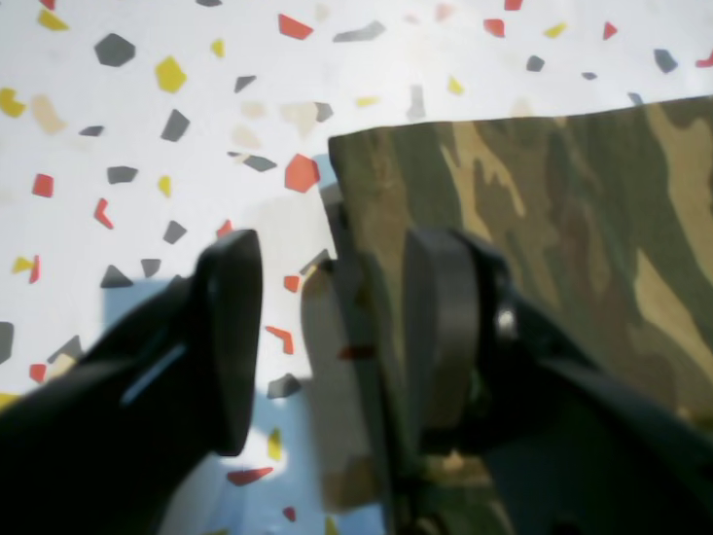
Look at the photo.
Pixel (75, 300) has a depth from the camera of 17.2 cm.
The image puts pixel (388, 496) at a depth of 15.6 cm.
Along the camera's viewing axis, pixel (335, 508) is 15.5 cm out.
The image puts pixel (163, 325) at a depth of 8.1 cm.
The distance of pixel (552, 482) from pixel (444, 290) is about 3.3 cm.
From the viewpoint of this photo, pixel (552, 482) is 7.5 cm away.
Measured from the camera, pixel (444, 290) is 8.6 cm away.
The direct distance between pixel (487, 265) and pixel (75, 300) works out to 14.2 cm.
